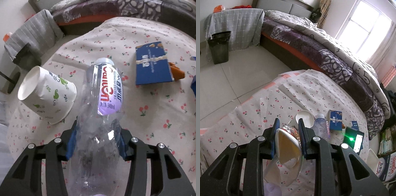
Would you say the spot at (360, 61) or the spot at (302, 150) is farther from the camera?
The spot at (360, 61)
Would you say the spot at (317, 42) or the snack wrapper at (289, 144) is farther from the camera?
The spot at (317, 42)
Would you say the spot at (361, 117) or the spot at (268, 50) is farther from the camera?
The spot at (268, 50)
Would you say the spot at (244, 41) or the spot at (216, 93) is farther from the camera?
The spot at (244, 41)
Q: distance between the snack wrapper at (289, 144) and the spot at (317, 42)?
832 millimetres
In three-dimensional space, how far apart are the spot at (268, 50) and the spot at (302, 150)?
1128 millimetres
